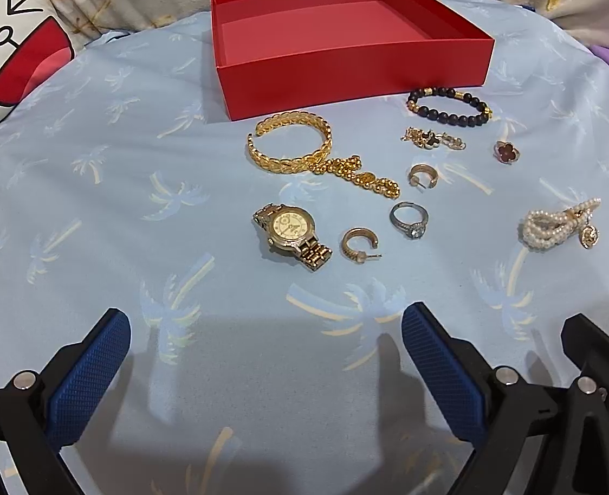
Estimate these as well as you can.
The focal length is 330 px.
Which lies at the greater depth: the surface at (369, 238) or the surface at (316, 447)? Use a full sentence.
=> Between the surface at (369, 238) and the surface at (316, 447), the more distant from the lens is the surface at (369, 238).
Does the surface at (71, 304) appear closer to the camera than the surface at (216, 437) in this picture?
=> no
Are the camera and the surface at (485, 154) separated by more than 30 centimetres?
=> no
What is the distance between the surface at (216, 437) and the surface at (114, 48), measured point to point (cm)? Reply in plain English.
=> Straight-line distance, the surface at (216, 437) to the surface at (114, 48): 51.8 centimetres.
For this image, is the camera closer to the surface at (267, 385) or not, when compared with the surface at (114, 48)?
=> yes
